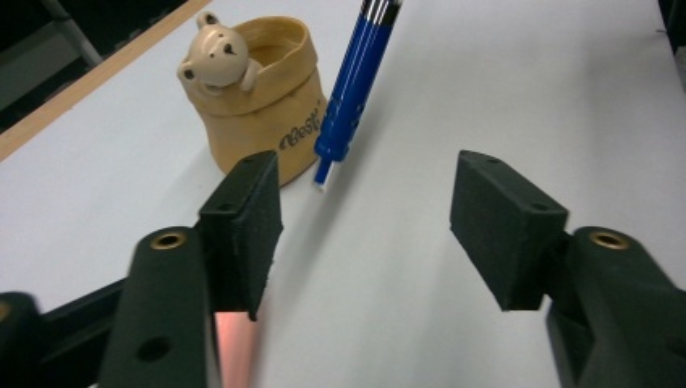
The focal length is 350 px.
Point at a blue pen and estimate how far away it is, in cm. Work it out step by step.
Location: (374, 20)
Opposite edges: (335, 85), (366, 96)
Size in the image = √((366 - 335)² + (96 - 85)²) = 33 px
True size ≈ 1.6 cm
Depth = focal length · true size / size in the image = 350 · 1.6 / 33 = 17.0 cm
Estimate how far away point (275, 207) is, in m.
0.106
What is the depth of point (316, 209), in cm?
21.5
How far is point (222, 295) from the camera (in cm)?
8.4
